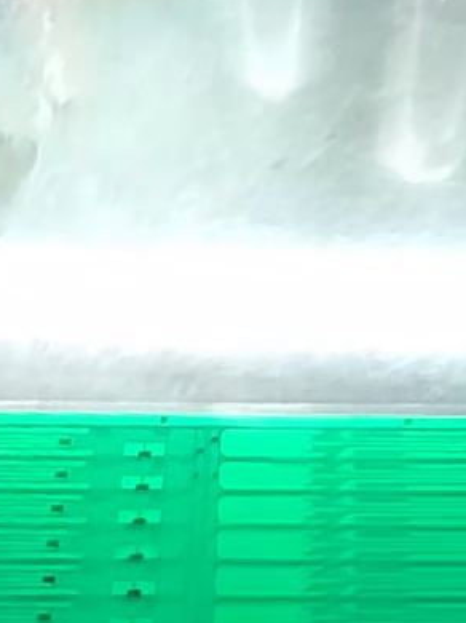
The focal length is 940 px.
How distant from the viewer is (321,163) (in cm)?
45.2

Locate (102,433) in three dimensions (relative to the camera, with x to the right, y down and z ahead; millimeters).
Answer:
(-52, 50, 385)

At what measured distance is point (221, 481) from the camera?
1.212ft

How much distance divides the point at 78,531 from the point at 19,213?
0.523 ft

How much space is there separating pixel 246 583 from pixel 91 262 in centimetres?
16.4

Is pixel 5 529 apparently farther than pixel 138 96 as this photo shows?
No

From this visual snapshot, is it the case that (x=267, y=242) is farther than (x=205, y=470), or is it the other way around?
(x=267, y=242)

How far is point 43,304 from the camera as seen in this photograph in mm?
423

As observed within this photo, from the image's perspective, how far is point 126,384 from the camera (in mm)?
397

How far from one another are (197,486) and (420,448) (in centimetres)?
9.1

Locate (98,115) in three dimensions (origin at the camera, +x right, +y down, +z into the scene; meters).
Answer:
(-0.064, -0.093, 0.475)

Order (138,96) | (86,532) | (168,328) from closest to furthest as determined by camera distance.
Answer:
1. (86,532)
2. (168,328)
3. (138,96)

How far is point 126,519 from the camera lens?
36.3cm

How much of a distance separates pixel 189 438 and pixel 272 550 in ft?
0.187

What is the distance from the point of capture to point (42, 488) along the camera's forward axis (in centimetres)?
37.3

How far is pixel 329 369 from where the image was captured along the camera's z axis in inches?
15.56

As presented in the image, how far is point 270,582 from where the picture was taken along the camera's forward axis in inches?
13.76

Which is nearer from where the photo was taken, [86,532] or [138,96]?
[86,532]

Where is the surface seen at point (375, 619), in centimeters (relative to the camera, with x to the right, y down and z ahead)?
(5.3, 11.5, 34.0)

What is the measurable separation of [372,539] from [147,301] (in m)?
0.144

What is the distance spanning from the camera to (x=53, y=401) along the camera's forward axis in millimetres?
397

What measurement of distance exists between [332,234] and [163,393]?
0.108m

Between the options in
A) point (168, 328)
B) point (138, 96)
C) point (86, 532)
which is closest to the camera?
point (86, 532)
